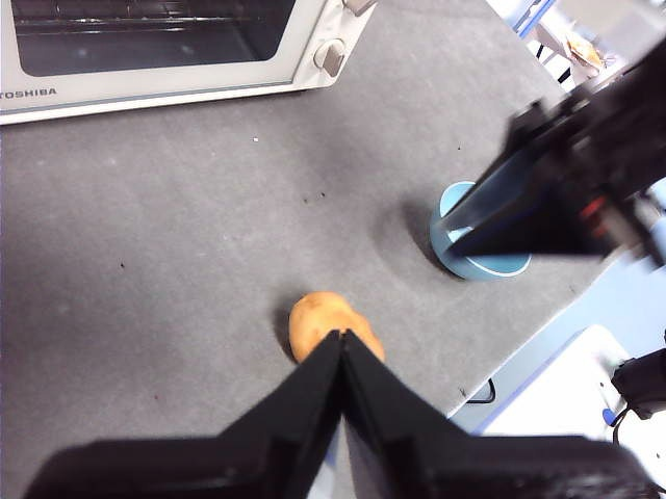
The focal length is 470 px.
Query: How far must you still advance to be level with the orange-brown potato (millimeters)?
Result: ~238 millimeters.
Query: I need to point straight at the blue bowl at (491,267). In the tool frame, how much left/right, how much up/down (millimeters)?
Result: 157 millimeters right, 120 millimeters down.
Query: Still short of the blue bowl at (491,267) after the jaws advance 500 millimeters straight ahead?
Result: No.
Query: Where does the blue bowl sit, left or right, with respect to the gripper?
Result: Right.
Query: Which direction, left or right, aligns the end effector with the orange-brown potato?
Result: Left.
